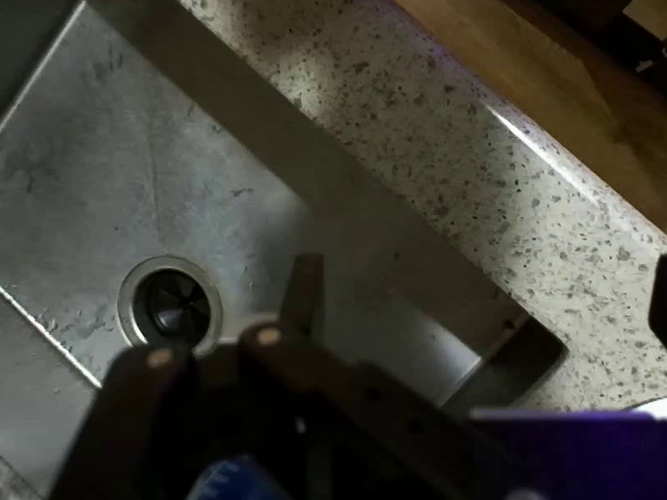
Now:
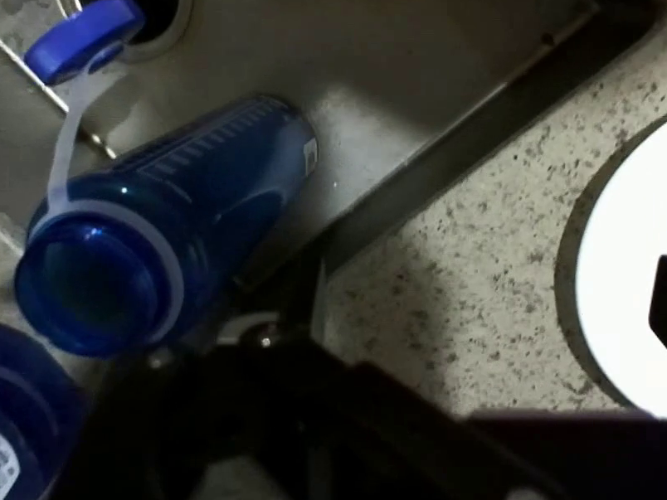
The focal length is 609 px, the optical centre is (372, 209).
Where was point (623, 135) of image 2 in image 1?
hidden
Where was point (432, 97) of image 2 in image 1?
[421, 377]
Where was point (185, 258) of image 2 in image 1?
out of view
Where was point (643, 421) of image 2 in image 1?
on the gripper
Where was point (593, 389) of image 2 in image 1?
out of view
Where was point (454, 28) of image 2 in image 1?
[430, 320]
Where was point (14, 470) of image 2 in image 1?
out of view
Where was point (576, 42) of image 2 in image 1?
[525, 336]
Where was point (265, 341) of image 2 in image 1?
on the gripper
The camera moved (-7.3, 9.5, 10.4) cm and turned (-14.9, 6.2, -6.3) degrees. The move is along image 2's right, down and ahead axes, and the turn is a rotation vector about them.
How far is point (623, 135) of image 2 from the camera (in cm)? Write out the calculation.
In image 1: hidden, so can't triangulate
Depth by eye: about 32.6 cm
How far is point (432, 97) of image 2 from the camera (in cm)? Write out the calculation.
In image 1: (421, 377)
Lens distortion: small
Without the rotation = (421, 377) rotated by (14.9, -6.2, 6.3) degrees = (345, 215)
Shift in y = 215 - 97 = 118 px
Pixels from centre = 215 - 209 = 6 px
Depth = (focal length * move down - pixels from centre * move ahead) / shift = (609 * 9.5 - 6 * 10.4) / 118 = (5785.5 - 62.4) / 118 = 5723.1 / 118 = 48.5 cm
